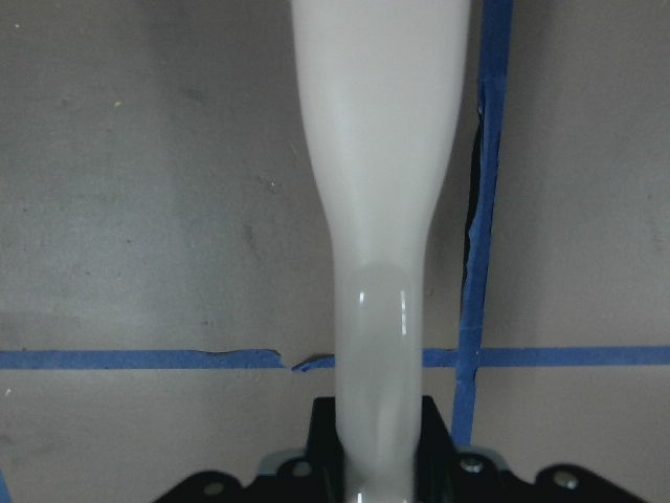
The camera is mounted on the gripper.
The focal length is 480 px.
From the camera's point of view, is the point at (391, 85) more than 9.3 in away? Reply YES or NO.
NO
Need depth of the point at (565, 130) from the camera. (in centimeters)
approximately 17.9 cm
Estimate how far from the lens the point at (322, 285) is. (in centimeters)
approximately 20.5 cm
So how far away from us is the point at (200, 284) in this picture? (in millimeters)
approximately 205 mm
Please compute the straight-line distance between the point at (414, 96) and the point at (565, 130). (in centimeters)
approximately 9.3 cm
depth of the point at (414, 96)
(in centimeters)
approximately 11.3 cm
